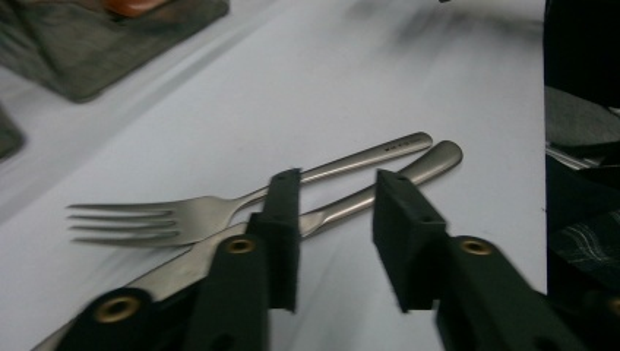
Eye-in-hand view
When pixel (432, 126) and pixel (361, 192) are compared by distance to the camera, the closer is pixel (361, 192).
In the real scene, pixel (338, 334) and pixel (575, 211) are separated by 29 cm, point to point.
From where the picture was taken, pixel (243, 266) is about 6 cm away.
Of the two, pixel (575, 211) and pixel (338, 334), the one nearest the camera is pixel (338, 334).
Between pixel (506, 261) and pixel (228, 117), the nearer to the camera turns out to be pixel (506, 261).
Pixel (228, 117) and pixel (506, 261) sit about 17 cm from each other.
